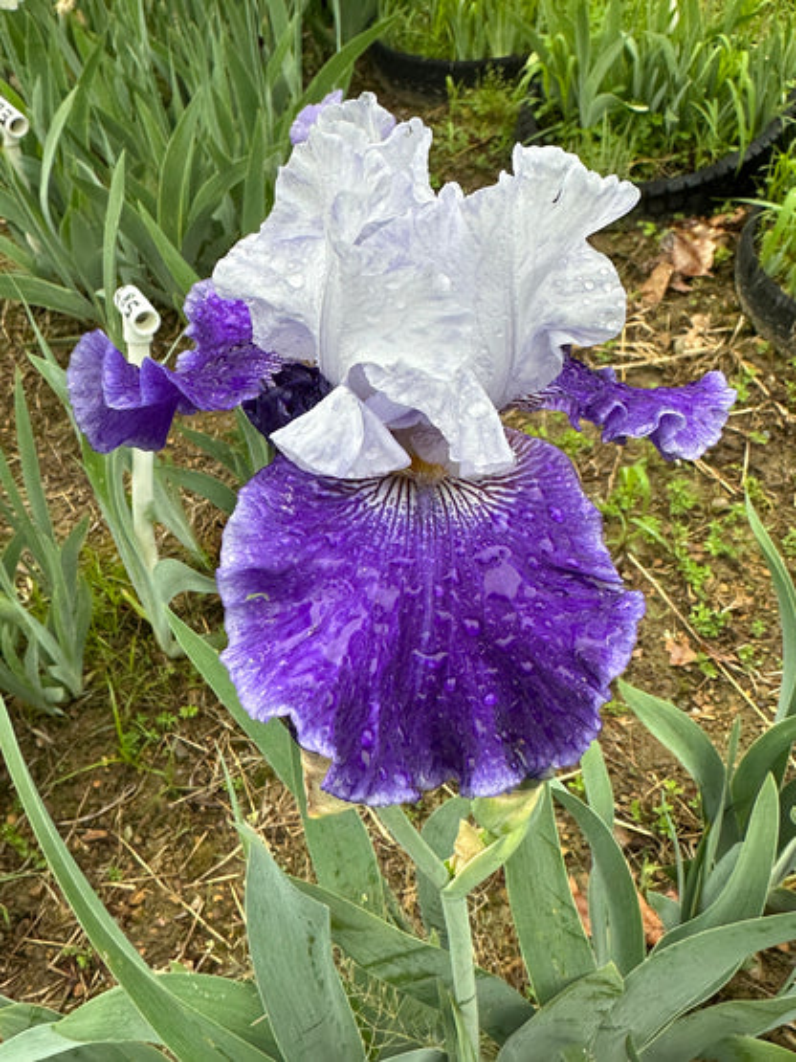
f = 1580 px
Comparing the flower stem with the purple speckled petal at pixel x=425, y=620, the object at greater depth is the flower stem.
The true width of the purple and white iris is 14.5 centimeters.
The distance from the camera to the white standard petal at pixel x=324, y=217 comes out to 36.9 centimeters.
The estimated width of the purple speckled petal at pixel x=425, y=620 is 9.3 centimeters.
